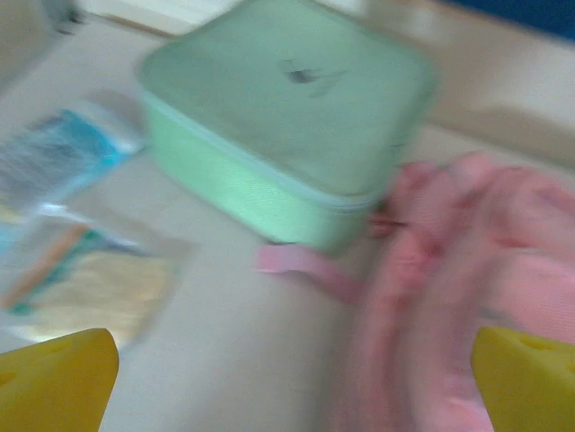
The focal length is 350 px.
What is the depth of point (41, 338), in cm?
23.5
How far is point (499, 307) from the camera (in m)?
0.22
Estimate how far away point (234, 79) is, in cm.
29.7
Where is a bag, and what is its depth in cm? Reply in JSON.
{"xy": [284, 110], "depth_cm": 28.8}
